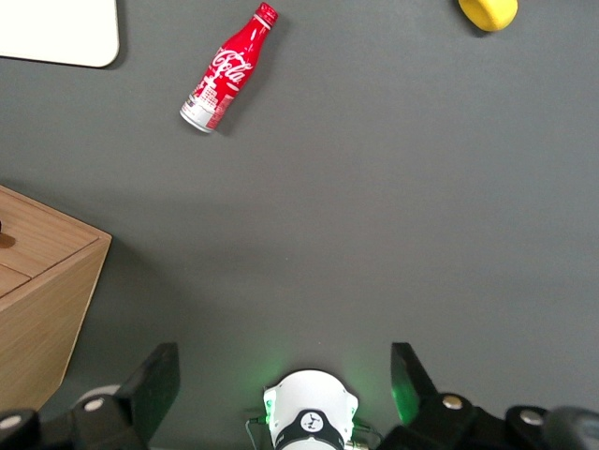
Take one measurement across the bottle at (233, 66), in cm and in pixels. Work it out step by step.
Real size: about 5.1 cm
Endpoints: (215, 54), (248, 77)
Size in pixels = sqrt((248 - 215)^2 + (77 - 54)^2) = 40 px
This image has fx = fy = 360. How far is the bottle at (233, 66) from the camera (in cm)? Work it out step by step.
Distance = focal length * real size / size in pixels = 360 * 5.1 / 40 = 45.9 cm
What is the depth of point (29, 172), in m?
0.578
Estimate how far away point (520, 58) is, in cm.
50.9
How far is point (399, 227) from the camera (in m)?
0.600
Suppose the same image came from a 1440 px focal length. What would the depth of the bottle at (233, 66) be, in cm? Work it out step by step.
Distance = focal length * real size / size in pixels = 1440 * 5.1 / 40 = 183.6 cm
